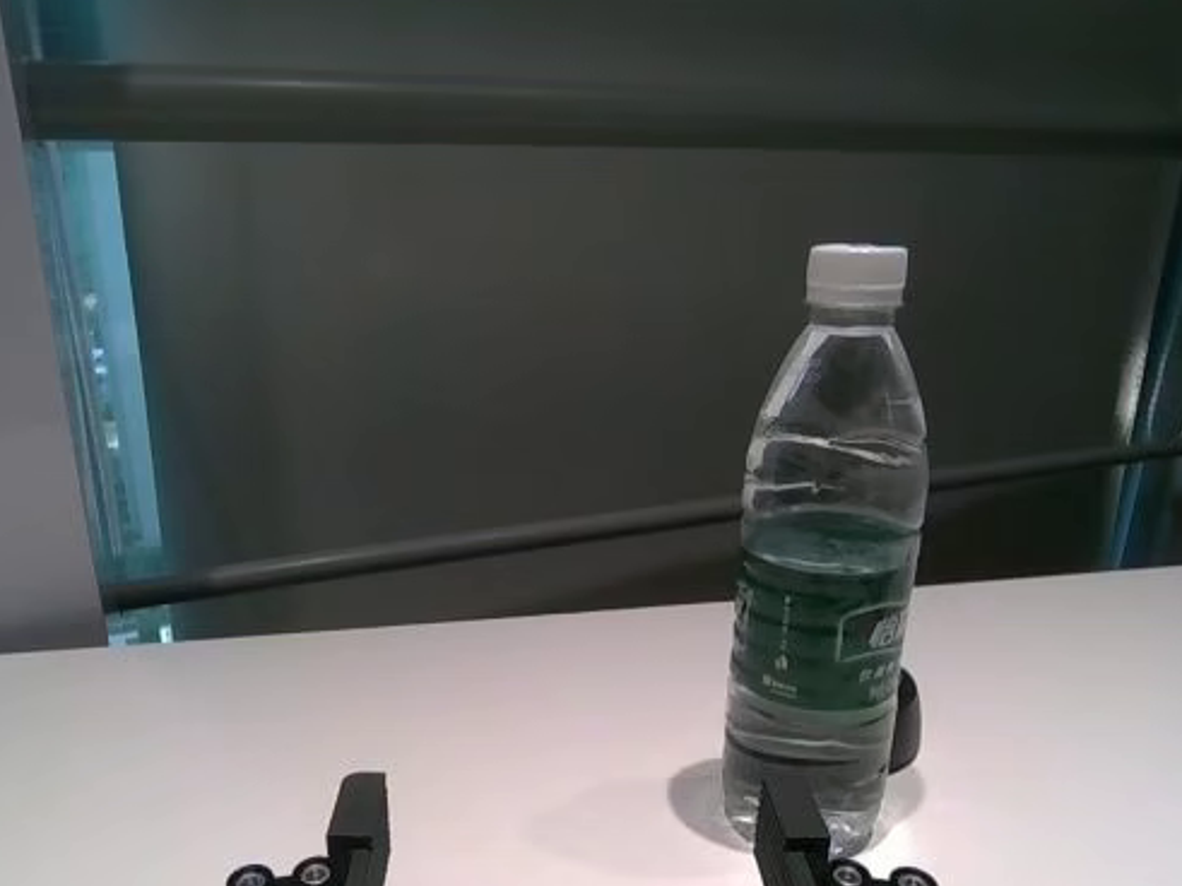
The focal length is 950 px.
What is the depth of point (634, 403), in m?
1.05
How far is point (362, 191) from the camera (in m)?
0.89
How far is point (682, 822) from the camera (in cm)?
38.5
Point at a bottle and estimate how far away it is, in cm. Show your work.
Position in the image: (834, 497)
Edge pixels: (742, 534), (916, 559)
Apparent span = √((916 - 742)² + (559 - 534)²) = 176 px
True span ≈ 5.9 cm
Depth = focal length · true span / apparent span = 950 · 5.9 / 176 = 31.8 cm
